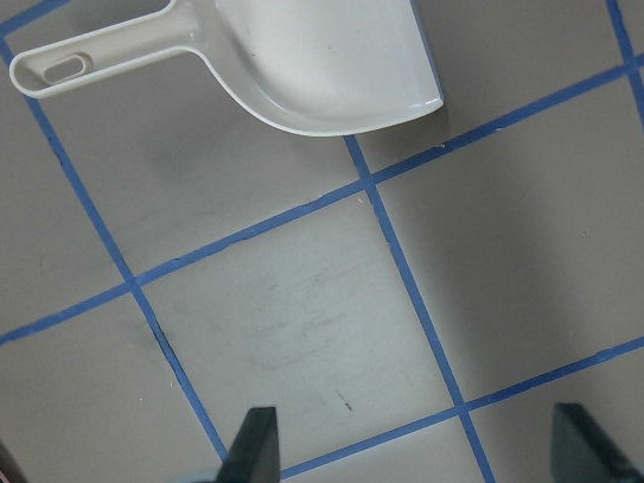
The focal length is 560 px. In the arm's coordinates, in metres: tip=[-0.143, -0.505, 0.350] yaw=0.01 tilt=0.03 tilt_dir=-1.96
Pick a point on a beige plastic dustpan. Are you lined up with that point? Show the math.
Beige plastic dustpan: at (320, 68)
Where the gripper would land: (402, 237)
Error right in the image: about -0.065 m
Error up in the image: about 0.143 m
Image right, in the arm's axes = (cos(yaw), sin(yaw)) = (cos(0.01), sin(0.01)) = (1.000, 0.010)
Image up, in the arm's axes = (-sin(yaw), cos(yaw)) = (-0.010, 1.000)
Move = error right * image right + error up * image up = -0.065 * (1.000, 0.010) + 0.143 * (-0.010, 1.000) = (-0.066, 0.142) m
Target = tip + move = (-0.143, -0.505) + (-0.066, 0.142) = (-0.209, -0.363) m
Distance to move = sqrt((-0.066)^2 + 0.142^2) = 0.157 m
Lined up (within 0.02 m)? 0.157 >= 0.02, so no
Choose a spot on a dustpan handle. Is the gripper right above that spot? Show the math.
Dustpan handle: at (30, 76)
Where the gripper would land: (402, 237)
Error right in the image: about -0.270 m
Error up in the image: about 0.134 m
Image right, in the arm's axes = (cos(yaw), sin(yaw)) = (cos(0.01), sin(0.01)) = (1.000, 0.010)
Image up, in the arm's axes = (-sin(yaw), cos(yaw)) = (-0.010, 1.000)
Move = error right * image right + error up * image up = -0.270 * (1.000, 0.010) + 0.134 * (-0.010, 1.000) = (-0.271, 0.131) m
Target = tip + move = (-0.143, -0.505) + (-0.271, 0.131) = (-0.414, -0.374) m
Distance to move = sqrt((-0.271)^2 + 0.131^2) = 0.301 m
Lined up (within 0.02 m)? 0.301 >= 0.02, so no
